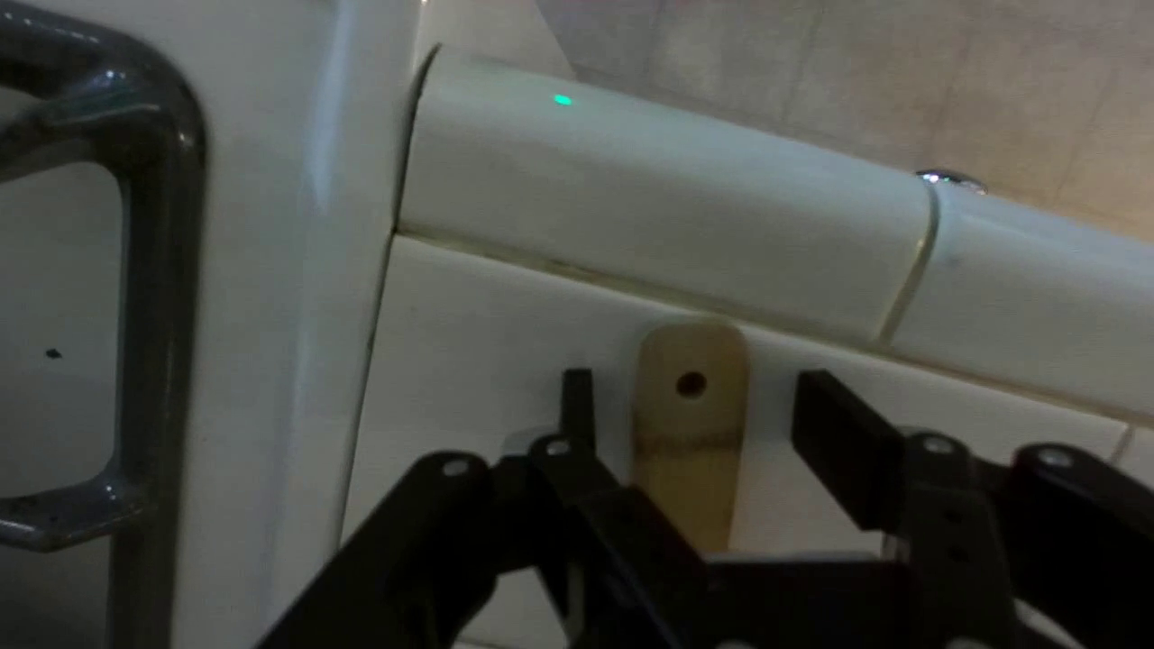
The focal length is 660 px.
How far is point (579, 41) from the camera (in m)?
1.059
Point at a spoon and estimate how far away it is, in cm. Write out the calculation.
Position in the image: (690, 491)
Endpoints: (633, 429), (742, 439)
Size in pixels = sqrt((742 - 633)^2 + (439 - 429)^2) = 109 px
Actual size: about 2.7 cm
Depth = focal length * actual size / size in pixels = 660 * 2.7 / 109 = 16.3 cm
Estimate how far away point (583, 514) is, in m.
0.096
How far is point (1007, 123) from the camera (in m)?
1.049
